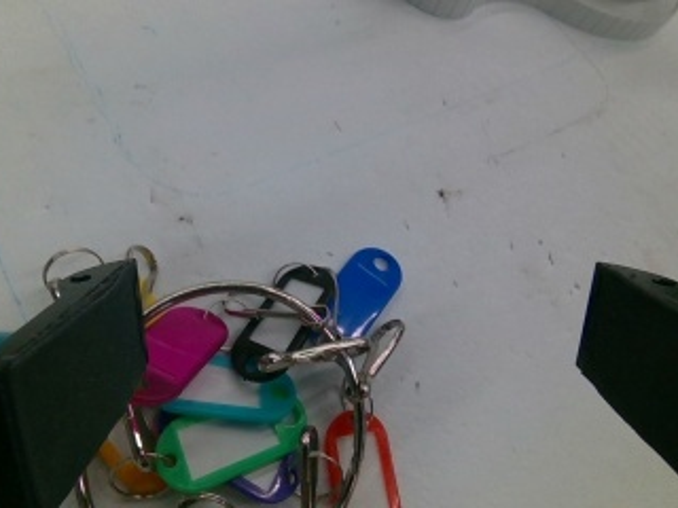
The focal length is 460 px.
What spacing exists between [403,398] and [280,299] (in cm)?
5.9

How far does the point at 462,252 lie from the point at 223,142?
0.368 ft

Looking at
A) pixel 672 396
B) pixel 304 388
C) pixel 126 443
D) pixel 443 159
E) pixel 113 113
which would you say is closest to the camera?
pixel 672 396

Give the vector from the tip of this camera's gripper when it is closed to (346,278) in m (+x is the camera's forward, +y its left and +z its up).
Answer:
(0.061, 0.002, -0.003)

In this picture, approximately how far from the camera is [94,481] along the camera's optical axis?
0.405 ft

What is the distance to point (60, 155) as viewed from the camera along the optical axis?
0.163m

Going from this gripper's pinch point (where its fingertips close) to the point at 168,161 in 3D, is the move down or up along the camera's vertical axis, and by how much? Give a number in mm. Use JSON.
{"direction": "up", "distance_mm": 43}

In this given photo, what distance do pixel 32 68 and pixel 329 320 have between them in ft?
0.511

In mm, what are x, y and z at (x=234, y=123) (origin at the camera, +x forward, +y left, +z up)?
(195, 45, 56)

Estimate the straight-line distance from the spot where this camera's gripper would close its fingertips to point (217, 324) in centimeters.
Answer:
5.9

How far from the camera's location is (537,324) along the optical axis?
198 millimetres

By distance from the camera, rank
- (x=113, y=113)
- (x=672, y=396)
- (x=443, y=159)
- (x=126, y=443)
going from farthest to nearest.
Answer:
1. (x=443, y=159)
2. (x=113, y=113)
3. (x=126, y=443)
4. (x=672, y=396)

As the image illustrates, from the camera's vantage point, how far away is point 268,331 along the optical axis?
0.152 meters

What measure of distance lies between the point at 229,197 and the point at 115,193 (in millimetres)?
42

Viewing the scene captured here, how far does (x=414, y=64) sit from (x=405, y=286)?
0.434 ft

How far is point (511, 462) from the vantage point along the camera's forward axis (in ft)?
0.551

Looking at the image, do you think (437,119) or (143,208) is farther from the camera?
(437,119)

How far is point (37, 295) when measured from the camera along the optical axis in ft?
0.461

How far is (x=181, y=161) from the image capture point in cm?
17.8

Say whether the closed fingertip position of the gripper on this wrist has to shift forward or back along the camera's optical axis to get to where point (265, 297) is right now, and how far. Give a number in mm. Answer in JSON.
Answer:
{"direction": "forward", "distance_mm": 35}

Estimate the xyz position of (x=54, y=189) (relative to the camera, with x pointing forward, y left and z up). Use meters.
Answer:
(0.157, 0.101, 0.023)

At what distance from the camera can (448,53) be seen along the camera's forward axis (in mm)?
261

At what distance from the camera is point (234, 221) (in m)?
0.174

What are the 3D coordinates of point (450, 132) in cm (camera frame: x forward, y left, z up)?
(23.4, -5.6, 6.1)

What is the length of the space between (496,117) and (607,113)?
0.083 meters

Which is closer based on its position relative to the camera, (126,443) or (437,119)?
(126,443)

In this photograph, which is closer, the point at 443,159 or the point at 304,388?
the point at 304,388
